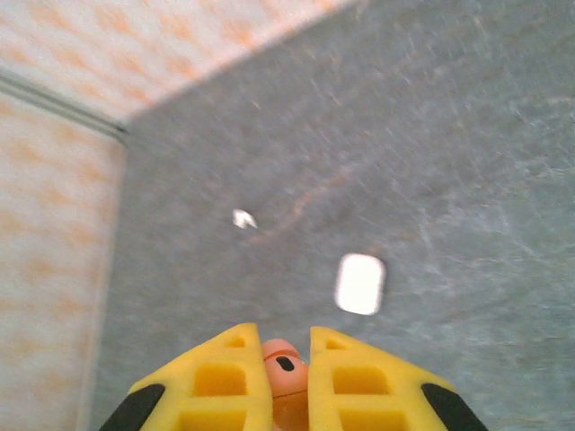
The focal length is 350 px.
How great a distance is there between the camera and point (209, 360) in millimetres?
72

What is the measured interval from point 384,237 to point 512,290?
0.124 metres

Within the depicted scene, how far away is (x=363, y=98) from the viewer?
0.423m

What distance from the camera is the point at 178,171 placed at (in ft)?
2.013

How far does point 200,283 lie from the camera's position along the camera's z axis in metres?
0.517

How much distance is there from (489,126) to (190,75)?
1.699 ft

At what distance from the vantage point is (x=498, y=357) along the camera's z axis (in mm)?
288

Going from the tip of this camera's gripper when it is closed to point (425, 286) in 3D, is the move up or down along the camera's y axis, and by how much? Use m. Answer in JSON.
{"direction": "down", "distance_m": 0.036}

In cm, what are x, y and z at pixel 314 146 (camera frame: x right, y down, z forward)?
(2.9, -8.4, 45.1)

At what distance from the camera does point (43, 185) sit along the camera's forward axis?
695 mm

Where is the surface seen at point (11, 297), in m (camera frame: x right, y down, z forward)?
(-0.505, 0.154, 0.628)

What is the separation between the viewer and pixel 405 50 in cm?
40.5

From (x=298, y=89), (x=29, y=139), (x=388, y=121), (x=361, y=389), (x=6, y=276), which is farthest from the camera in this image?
(x=29, y=139)

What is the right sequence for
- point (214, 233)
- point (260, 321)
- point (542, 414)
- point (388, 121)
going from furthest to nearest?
point (214, 233)
point (260, 321)
point (388, 121)
point (542, 414)

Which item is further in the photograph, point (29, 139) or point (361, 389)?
point (29, 139)

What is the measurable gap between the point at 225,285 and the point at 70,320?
1.406 feet

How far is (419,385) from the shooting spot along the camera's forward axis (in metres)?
0.062

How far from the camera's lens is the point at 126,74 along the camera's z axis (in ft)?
2.132

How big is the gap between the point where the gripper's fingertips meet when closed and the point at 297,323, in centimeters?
32.6

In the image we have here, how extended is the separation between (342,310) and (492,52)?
30.3 centimetres

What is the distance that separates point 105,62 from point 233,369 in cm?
70.4

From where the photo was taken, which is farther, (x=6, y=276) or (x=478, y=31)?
(x=6, y=276)

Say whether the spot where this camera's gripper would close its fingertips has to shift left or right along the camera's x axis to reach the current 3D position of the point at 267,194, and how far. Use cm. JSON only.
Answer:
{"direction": "left", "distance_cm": 3.3}

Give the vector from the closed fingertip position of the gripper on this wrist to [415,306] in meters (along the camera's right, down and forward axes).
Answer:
(0.119, 0.055, 0.242)

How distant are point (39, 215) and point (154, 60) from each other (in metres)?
0.378

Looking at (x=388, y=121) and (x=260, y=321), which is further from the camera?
(x=260, y=321)

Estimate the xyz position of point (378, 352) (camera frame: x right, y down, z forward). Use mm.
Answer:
(19, 30, 75)
